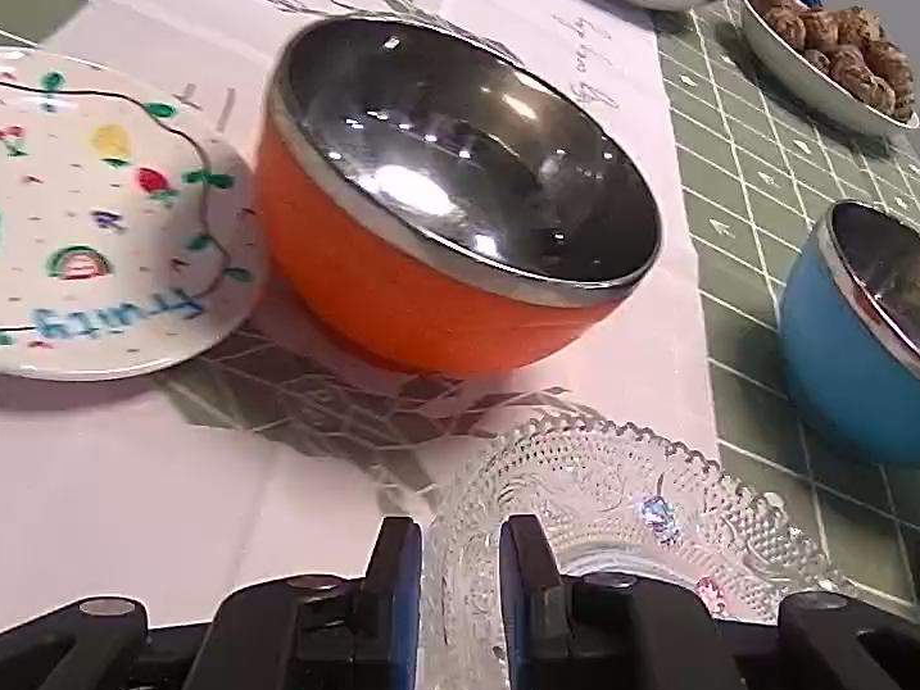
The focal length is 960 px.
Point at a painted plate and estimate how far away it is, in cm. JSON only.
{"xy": [22, 212], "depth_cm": 26.5}
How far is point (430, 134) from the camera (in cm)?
31.9
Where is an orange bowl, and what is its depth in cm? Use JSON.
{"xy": [457, 263], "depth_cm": 23.9}
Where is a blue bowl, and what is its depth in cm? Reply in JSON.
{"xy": [906, 367], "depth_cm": 33.5}
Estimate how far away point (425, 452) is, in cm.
28.3
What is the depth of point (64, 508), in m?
0.213
